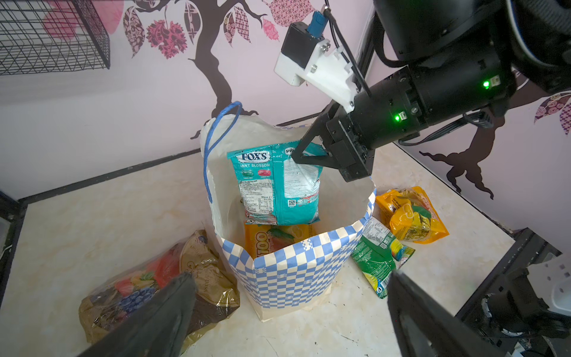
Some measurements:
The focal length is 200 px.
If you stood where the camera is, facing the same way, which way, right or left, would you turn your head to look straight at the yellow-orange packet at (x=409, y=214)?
right

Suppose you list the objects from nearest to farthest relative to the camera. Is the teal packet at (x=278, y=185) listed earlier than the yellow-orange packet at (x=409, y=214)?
yes

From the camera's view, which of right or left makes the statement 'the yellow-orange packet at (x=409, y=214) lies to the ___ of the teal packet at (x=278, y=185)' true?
right

